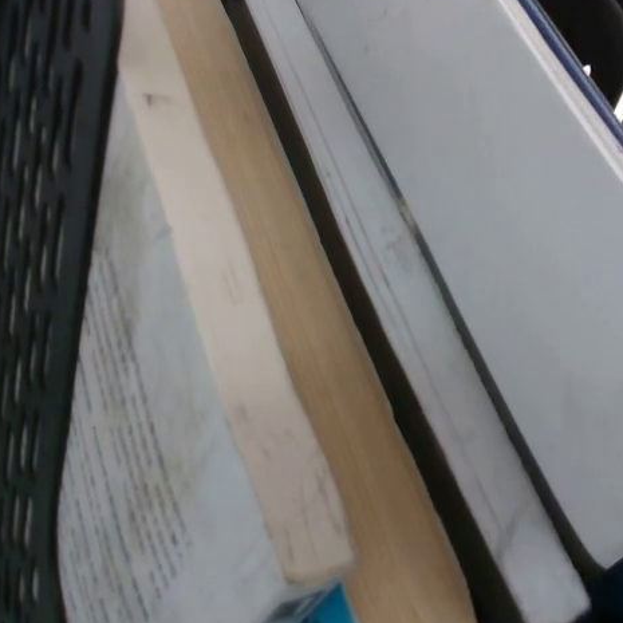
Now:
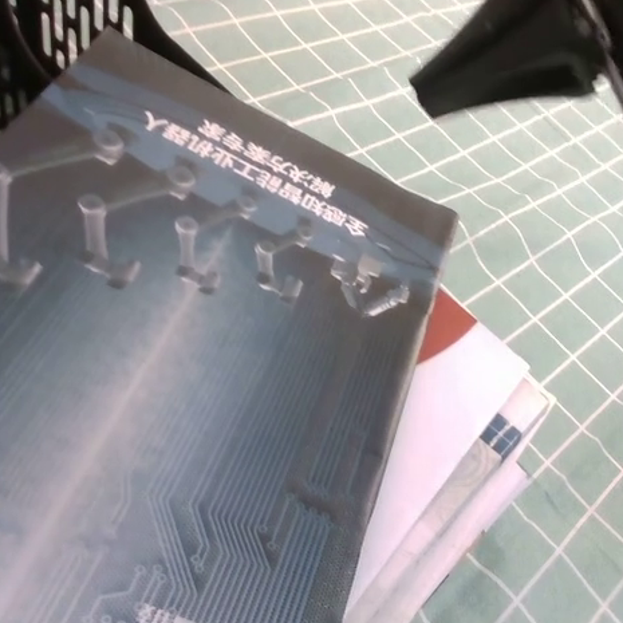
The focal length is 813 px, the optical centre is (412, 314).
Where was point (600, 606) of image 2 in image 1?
out of view
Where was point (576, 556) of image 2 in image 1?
out of view
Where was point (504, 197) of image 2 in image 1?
out of view
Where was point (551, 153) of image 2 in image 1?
out of view
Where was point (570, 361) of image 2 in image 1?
out of view
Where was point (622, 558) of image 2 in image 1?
out of view
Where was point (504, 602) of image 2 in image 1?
out of view
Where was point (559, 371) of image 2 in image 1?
out of view
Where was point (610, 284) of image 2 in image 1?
out of view
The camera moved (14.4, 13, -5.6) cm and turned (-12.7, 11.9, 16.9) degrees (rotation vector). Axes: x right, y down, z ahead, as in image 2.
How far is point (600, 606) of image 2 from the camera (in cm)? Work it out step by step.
In image 1: out of view, so can't triangulate
Depth ≈ 47.4 cm
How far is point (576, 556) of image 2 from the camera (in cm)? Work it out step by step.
In image 1: out of view, so can't triangulate
Depth ≈ 48.7 cm
